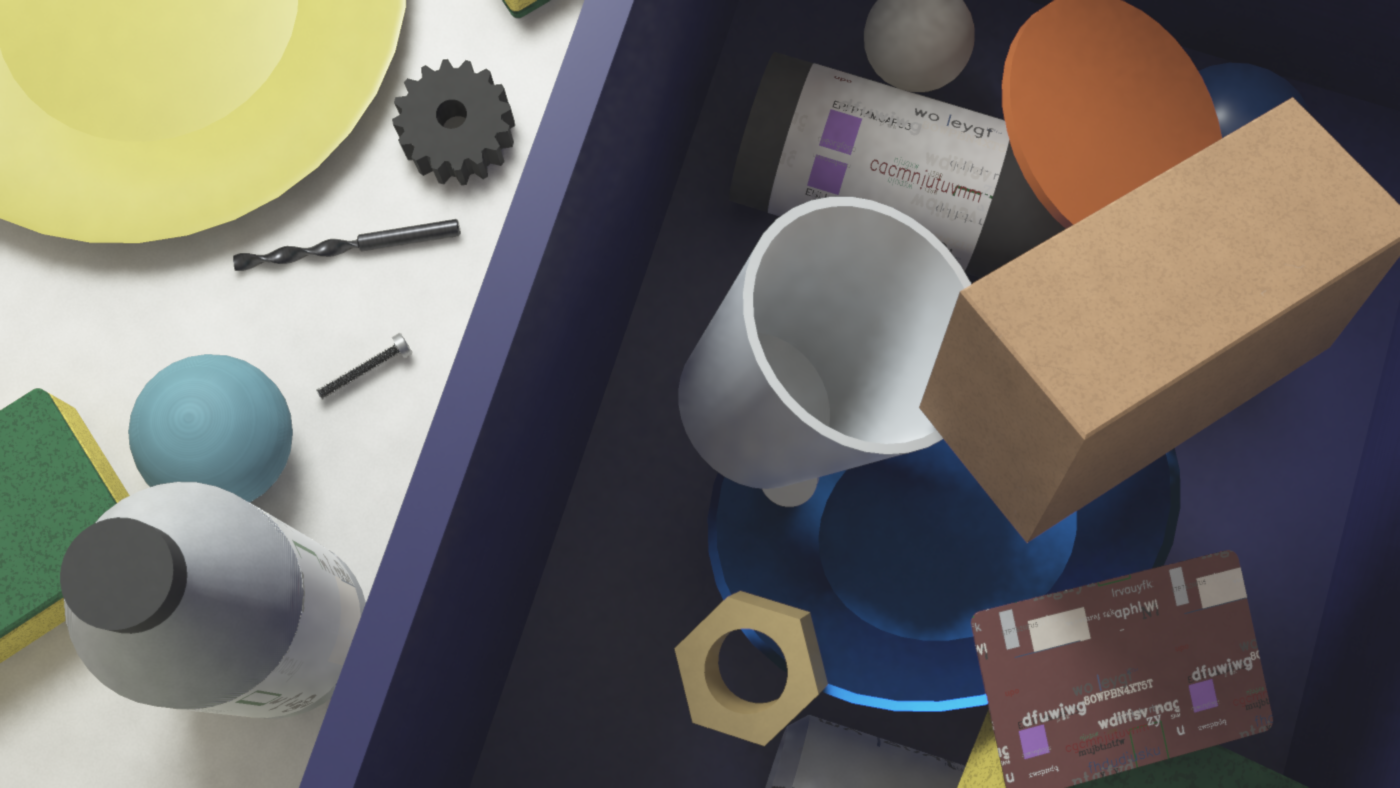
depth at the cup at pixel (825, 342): 56.0 centimetres
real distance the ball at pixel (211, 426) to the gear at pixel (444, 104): 15.6 centimetres
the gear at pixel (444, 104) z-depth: 65.8 centimetres
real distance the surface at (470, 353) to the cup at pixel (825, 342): 16.6 centimetres
